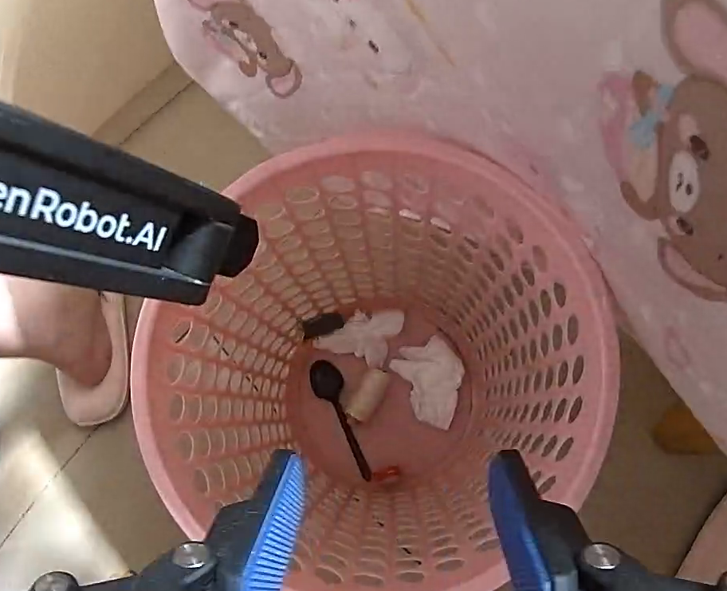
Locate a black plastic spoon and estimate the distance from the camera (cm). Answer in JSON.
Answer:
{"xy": [336, 405], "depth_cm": 43.0}

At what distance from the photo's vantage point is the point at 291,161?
0.252 m

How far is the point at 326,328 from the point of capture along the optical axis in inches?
17.15

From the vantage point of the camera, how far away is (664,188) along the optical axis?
0.103 m

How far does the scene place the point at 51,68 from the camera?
368mm

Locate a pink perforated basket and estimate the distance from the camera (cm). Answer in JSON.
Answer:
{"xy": [516, 294], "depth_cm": 30.0}

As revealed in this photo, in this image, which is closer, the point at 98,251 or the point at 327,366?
the point at 98,251

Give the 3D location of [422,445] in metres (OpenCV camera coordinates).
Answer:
(0.051, 0.131, 0.413)

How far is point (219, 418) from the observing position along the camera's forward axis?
295mm

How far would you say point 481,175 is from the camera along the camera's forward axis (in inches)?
9.62

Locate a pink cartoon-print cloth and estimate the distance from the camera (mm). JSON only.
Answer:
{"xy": [717, 118], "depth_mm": 69}

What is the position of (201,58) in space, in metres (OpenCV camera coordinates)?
(-0.109, -0.159, 0.287)

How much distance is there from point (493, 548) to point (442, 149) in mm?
208

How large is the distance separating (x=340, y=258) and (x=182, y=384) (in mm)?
151

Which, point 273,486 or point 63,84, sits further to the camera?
point 63,84

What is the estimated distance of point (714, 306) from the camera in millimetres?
116

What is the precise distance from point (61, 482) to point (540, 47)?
567 millimetres

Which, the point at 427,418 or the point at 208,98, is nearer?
the point at 427,418

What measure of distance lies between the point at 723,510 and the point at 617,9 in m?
0.481

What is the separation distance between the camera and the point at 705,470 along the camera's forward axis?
37.6cm
